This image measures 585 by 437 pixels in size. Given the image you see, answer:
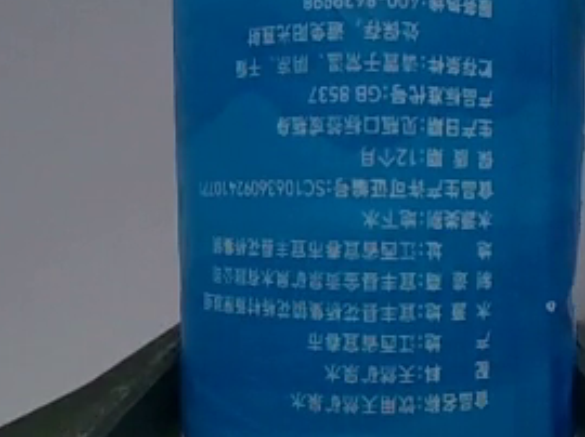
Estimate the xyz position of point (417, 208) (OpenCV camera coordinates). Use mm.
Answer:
(15, -1, 100)

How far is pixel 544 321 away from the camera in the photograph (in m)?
0.110

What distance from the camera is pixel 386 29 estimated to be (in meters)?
0.099

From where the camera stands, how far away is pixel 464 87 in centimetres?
10.0

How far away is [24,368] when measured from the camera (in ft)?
1.853

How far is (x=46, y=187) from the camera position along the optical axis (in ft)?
1.687

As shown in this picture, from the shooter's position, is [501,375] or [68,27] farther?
[68,27]

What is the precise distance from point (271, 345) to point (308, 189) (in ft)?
0.064

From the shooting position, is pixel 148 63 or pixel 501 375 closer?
pixel 501 375

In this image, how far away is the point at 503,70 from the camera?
0.102m

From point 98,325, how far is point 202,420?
483 mm

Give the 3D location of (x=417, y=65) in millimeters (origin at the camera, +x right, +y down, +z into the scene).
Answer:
(15, -18, 99)

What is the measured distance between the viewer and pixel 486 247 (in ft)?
0.337

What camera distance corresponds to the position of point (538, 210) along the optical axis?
10.6cm

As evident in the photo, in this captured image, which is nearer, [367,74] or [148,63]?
[367,74]

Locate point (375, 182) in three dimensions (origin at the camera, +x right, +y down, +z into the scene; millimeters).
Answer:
(10, -4, 100)

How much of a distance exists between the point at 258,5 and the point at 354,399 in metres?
0.048

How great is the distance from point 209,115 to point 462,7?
0.111ft

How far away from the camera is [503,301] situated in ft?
0.344

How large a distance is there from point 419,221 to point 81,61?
419mm

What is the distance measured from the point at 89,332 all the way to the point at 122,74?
0.579 feet
